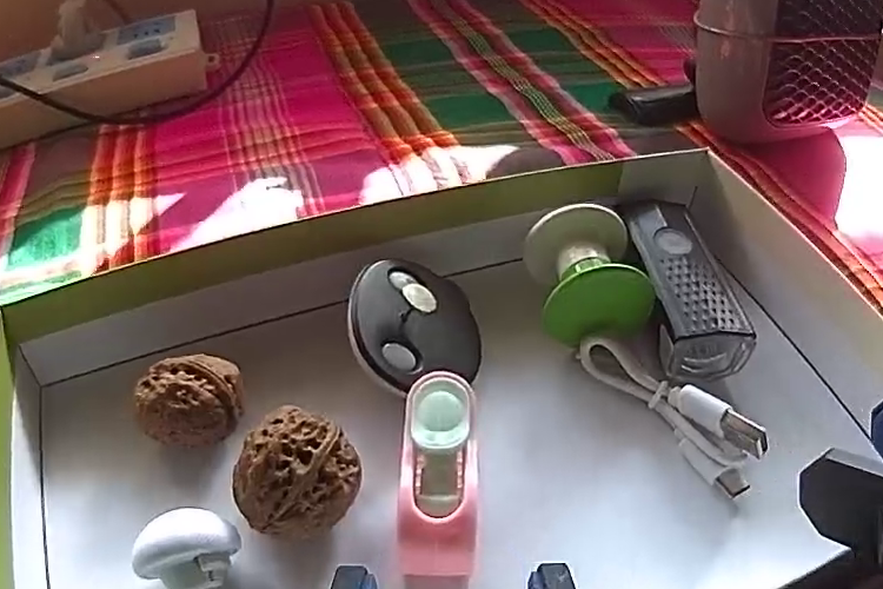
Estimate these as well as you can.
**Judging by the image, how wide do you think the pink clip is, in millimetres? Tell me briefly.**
17 mm, roughly.

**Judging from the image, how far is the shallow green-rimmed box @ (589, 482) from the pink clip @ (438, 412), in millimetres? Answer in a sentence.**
I get 46 mm.

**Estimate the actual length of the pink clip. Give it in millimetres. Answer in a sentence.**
It's about 50 mm long.

